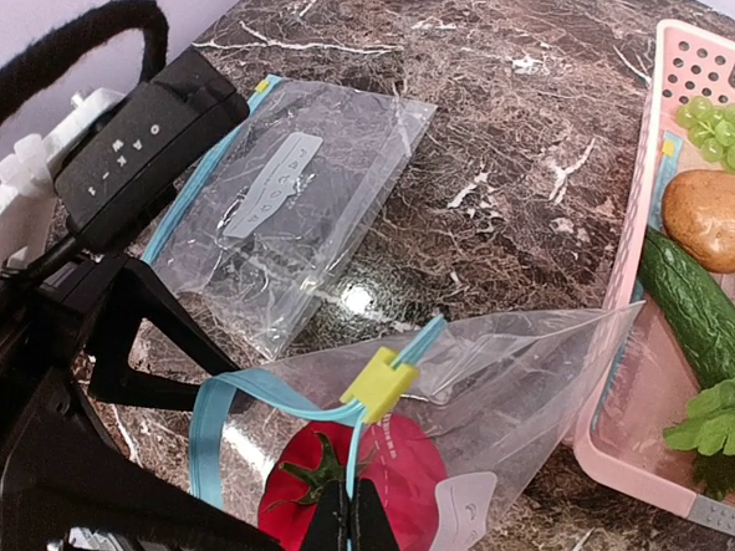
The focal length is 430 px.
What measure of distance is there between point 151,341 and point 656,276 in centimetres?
35.7

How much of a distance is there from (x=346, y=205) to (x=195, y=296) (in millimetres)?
134

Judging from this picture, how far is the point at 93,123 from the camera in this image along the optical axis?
0.251 ft

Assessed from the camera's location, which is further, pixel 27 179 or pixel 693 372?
pixel 693 372

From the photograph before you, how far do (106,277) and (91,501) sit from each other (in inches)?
3.49

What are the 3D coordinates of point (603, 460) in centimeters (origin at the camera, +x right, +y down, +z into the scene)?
(9.3, 7.1, 13.8)

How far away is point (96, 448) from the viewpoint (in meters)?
0.072

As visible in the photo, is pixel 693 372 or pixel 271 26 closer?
pixel 693 372

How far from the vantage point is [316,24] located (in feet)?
1.340

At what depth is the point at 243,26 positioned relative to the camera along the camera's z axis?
0.446 meters

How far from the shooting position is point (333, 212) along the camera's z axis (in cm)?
30.3

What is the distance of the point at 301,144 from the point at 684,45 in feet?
1.024

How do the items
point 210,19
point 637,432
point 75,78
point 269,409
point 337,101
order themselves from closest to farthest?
point 637,432 → point 269,409 → point 337,101 → point 75,78 → point 210,19

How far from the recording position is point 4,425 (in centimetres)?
7.6

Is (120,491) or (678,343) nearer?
(120,491)

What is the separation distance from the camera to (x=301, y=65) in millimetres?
385

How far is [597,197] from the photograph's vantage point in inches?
10.39

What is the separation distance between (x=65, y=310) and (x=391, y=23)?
0.401 metres

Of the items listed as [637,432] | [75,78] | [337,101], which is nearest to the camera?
[637,432]

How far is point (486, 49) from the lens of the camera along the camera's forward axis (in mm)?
337

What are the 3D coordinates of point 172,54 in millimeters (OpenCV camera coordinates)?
(-253, -293, 468)

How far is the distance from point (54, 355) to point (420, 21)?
1.355 feet

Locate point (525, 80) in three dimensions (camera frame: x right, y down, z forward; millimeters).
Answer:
(133, -162, 315)
